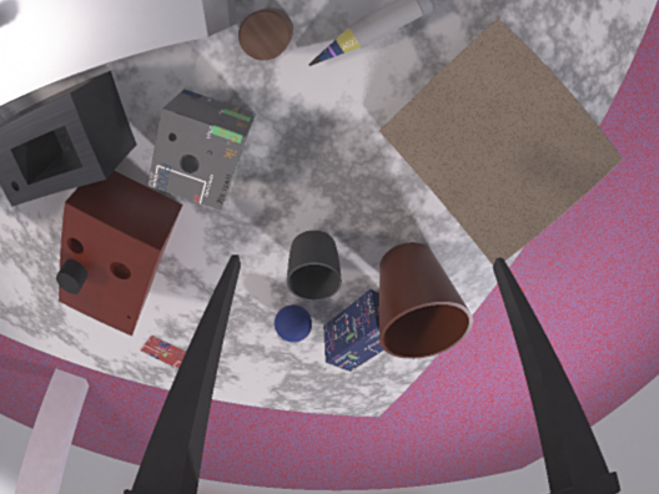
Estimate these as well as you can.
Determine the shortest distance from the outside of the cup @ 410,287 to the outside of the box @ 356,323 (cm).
Around 1 cm
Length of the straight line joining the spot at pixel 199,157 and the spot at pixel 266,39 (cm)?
Around 9 cm
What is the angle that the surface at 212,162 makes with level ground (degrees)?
Around 0°
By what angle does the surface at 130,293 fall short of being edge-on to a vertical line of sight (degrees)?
Around 90°
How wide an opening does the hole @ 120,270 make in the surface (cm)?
Around 2 cm
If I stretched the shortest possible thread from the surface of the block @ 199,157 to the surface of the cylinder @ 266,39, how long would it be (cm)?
Around 5 cm
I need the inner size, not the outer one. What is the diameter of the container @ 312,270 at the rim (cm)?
Around 4 cm
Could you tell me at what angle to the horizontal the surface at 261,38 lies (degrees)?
Around 0°
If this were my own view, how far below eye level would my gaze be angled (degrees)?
Around 50°
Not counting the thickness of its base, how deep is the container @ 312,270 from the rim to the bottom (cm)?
Around 4 cm
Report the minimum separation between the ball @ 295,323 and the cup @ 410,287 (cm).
Around 8 cm
